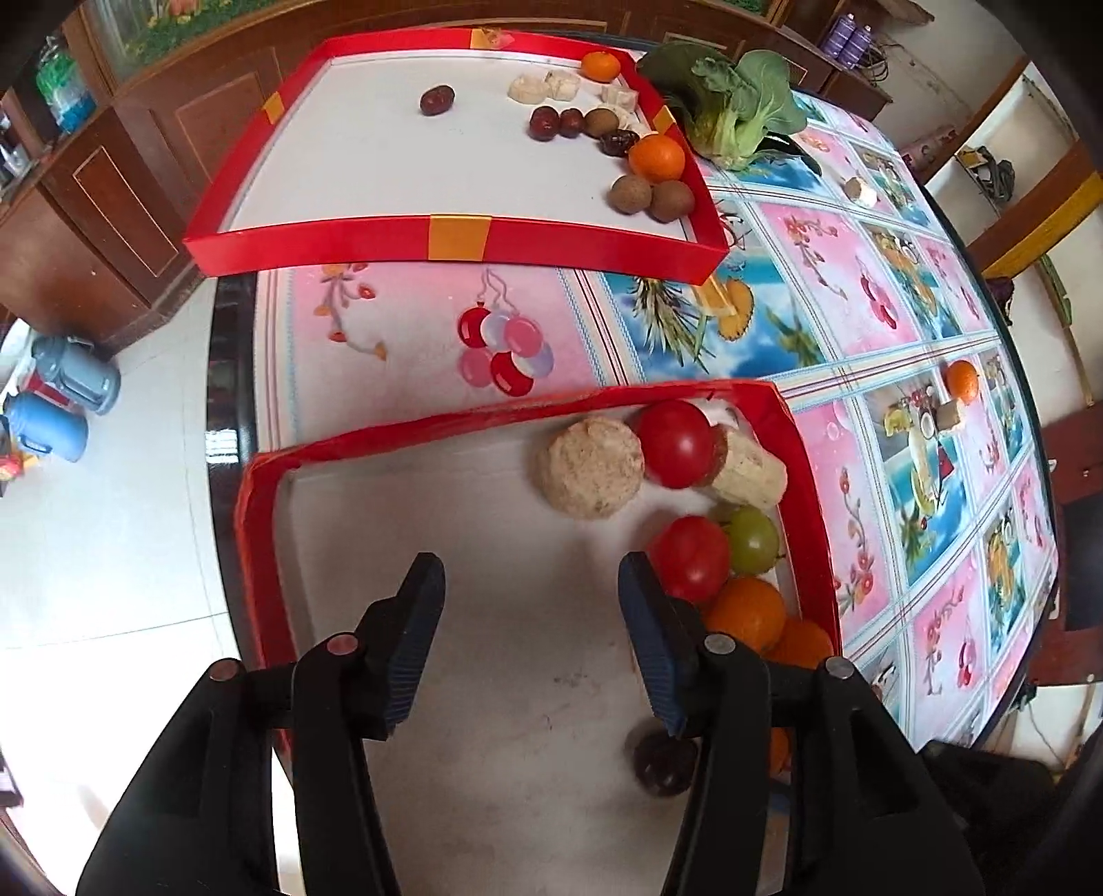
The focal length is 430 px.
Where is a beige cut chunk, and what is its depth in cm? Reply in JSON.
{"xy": [591, 468], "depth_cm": 13.2}
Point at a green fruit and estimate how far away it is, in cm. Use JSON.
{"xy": [752, 533], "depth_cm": 14.2}
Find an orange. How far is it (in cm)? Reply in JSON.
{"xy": [749, 608], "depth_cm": 12.6}
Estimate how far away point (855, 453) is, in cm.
18.8
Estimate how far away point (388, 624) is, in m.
0.08
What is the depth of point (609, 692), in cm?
13.8
